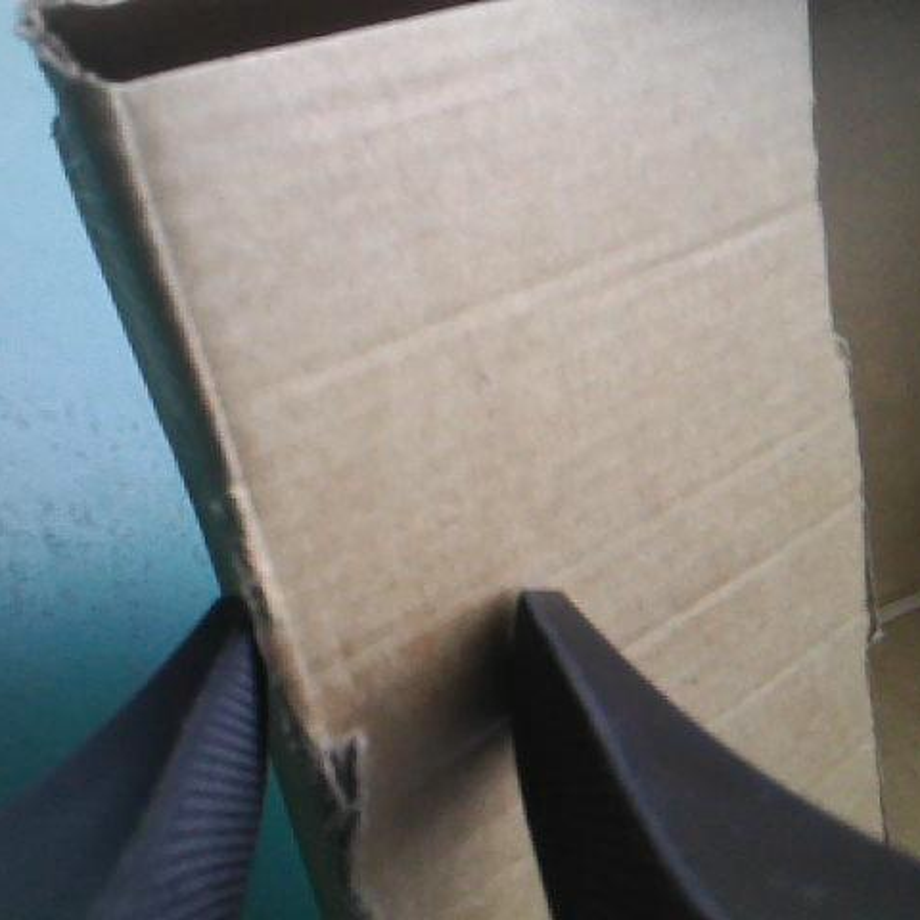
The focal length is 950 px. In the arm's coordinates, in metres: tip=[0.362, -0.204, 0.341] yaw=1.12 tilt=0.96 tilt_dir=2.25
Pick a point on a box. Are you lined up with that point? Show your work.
Box: at (470, 384)
Where the gripper would land, going straight down: (397, 661)
Offset right in the image ≈ -0.003 m
Offset up in the image ≈ 0.029 m
Image right, in the arm's axes = (cos(yaw), sin(yaw)) = (cos(1.12), sin(1.12)) = (0.436, 0.900)
Image up, in the arm's axes = (-sin(yaw), cos(yaw)) = (-0.900, 0.436)
Move = offset right · image right + offset up · image up = -0.003 · (0.436, 0.900) + 0.029 · (-0.900, 0.436) = (-0.027, 0.010) m
Target = tip + move = (0.362, -0.204) + (-0.027, 0.010) = (0.335, -0.194) m
Length of the move = √((-0.027)² + 0.010²) = 0.029 m
Lined up (within 0.02 m)? 0.029 ≥ 0.02, so no
